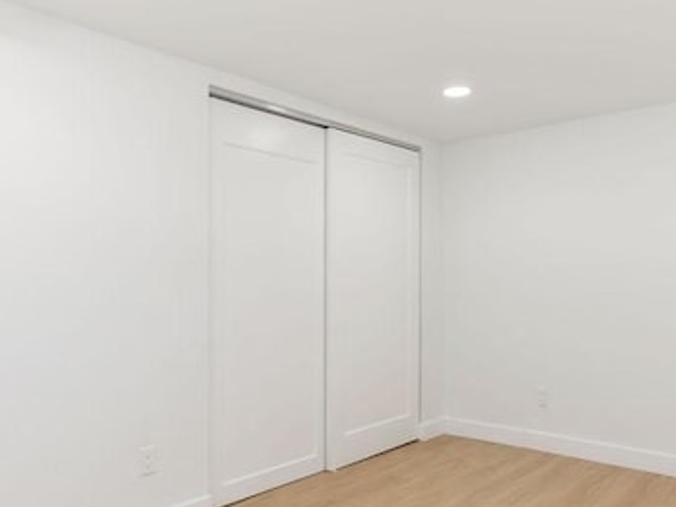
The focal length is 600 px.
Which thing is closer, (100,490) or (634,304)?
(100,490)

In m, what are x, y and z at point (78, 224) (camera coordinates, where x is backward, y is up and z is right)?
(-2.74, 0.12, -1.14)

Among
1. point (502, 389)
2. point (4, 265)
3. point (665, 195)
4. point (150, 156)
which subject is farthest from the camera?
point (502, 389)

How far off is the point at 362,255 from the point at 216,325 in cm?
132

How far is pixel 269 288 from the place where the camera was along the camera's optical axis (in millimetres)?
3640

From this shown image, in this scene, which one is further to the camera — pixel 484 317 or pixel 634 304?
pixel 484 317

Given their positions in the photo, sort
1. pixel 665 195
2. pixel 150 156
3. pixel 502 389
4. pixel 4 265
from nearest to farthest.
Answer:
pixel 4 265 → pixel 150 156 → pixel 665 195 → pixel 502 389

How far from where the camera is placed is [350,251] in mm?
4195

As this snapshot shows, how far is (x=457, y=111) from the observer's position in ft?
13.4

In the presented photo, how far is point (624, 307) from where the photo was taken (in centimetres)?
398

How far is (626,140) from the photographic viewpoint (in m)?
4.02

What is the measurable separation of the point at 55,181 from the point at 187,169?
67cm

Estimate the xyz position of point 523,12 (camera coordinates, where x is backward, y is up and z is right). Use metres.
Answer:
(-2.55, 1.01, 0.78)

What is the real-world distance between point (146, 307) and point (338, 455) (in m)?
1.78

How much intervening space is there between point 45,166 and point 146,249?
0.57m

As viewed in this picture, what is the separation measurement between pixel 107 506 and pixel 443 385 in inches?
115

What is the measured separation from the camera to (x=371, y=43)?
2923 mm

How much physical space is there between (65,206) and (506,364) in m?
3.28

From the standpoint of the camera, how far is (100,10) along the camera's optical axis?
2639mm

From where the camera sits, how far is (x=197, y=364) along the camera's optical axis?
316 cm

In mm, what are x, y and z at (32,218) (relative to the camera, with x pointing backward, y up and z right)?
(-2596, 141, -1273)

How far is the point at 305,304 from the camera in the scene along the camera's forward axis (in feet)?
12.7

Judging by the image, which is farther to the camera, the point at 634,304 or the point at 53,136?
the point at 634,304
